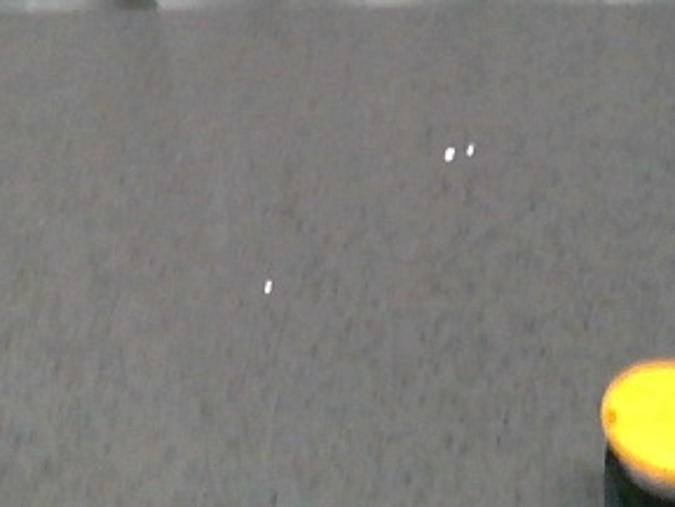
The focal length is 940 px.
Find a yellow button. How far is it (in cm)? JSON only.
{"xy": [655, 407], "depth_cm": 24.7}
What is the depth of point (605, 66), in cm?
54.2
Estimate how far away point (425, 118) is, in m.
0.518
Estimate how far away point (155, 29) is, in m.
0.664
